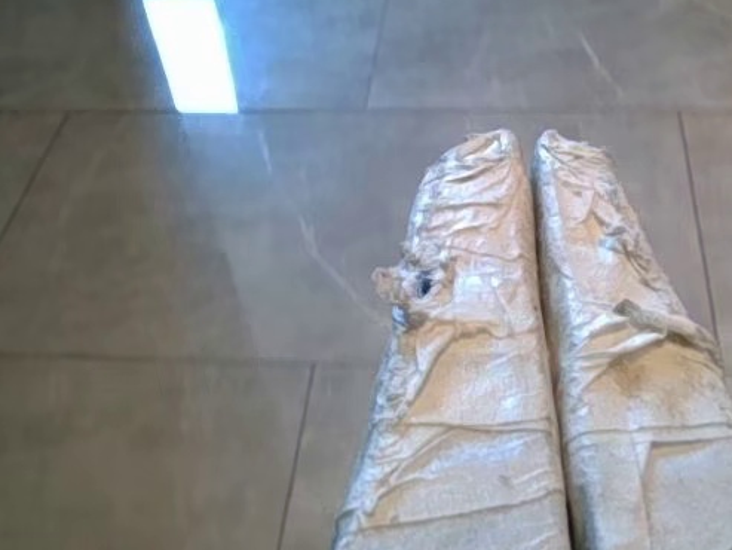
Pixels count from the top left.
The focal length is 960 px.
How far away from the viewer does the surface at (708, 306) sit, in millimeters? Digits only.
985
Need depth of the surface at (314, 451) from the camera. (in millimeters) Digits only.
926
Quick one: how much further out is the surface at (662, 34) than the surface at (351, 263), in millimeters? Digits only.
231
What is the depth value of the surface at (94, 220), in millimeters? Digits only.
1168
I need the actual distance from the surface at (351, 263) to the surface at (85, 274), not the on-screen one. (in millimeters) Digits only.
302
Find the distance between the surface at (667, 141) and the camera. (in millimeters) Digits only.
1162
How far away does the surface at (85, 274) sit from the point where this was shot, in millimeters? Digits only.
1113
